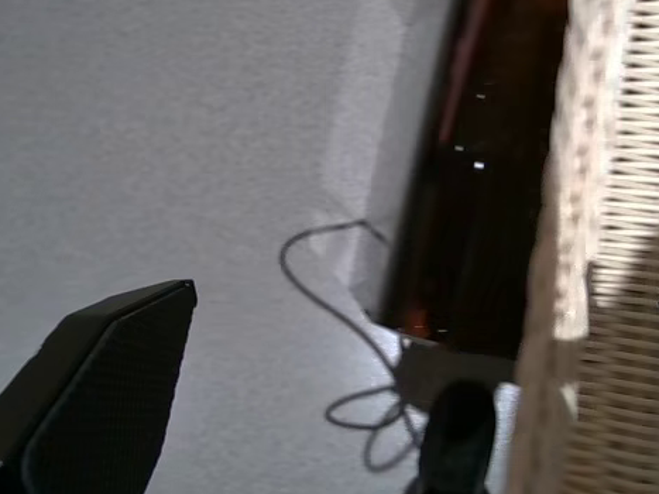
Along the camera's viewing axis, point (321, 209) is 21.8 inches out.
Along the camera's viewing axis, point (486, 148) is 7.9 inches out.
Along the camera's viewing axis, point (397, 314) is 8.7 inches out.
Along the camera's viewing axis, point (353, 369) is 21.4 inches out.
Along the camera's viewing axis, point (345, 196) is 21.7 inches out.
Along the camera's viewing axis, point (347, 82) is 21.8 inches out.
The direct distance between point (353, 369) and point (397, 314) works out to 13.3 inches.
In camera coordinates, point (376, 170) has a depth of 21.5 inches.
